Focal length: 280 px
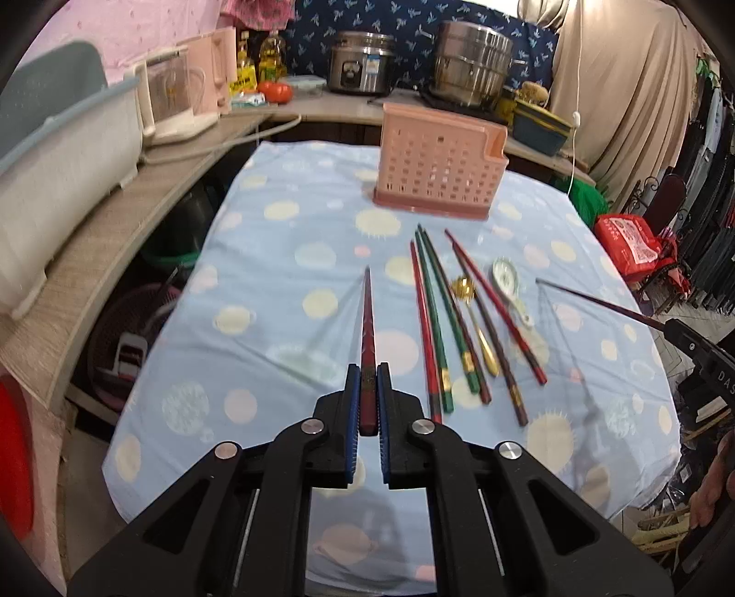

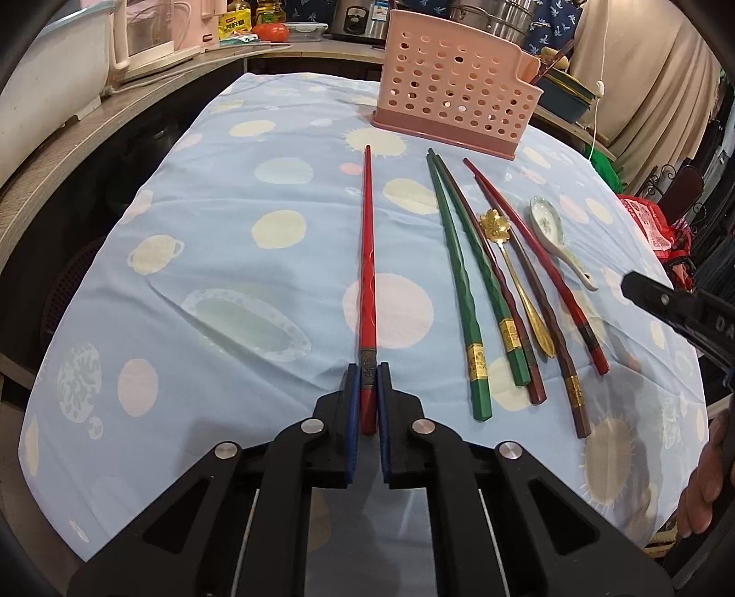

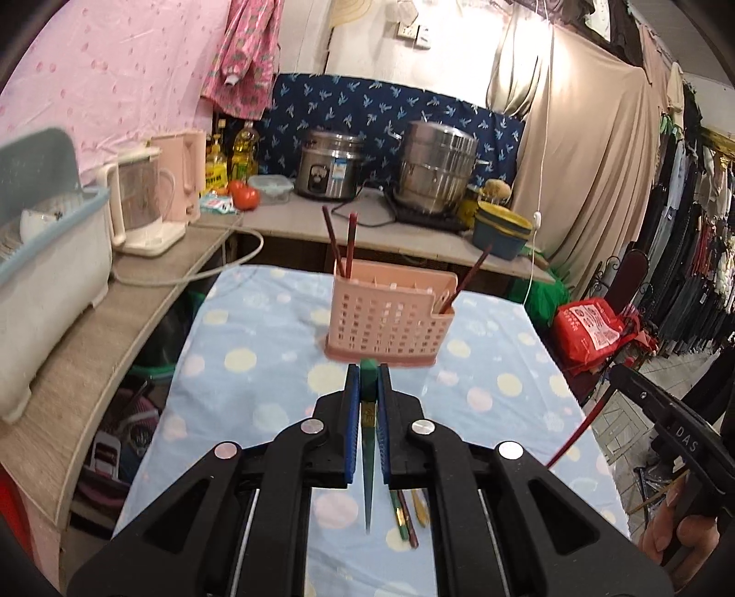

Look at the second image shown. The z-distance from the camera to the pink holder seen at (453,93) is 235 millimeters.
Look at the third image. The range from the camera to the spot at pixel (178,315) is 607 millimeters.
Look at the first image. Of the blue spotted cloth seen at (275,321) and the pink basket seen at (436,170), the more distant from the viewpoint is the pink basket.
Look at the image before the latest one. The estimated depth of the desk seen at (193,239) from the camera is 155 millimeters.
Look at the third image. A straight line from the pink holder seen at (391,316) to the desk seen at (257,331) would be 230 millimeters long.
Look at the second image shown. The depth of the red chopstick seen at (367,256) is 162 millimeters.
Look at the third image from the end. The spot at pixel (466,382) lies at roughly 238 millimeters from the camera.
